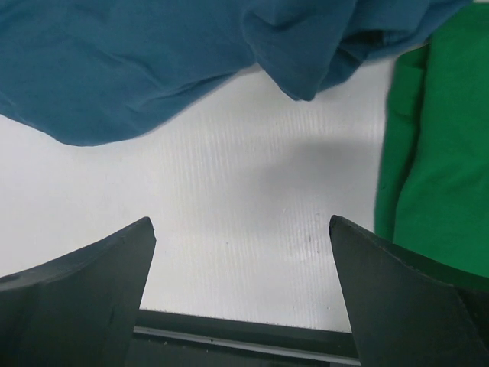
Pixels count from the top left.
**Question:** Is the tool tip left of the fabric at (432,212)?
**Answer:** yes

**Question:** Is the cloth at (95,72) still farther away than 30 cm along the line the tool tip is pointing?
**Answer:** no

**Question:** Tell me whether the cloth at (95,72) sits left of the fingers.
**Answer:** yes

